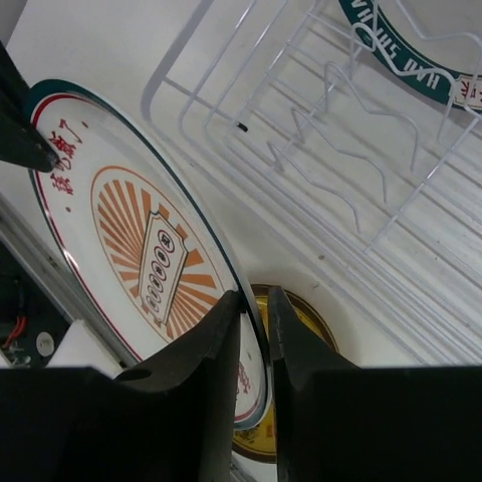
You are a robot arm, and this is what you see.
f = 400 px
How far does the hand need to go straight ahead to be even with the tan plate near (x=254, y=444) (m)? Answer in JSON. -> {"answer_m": 0.007}
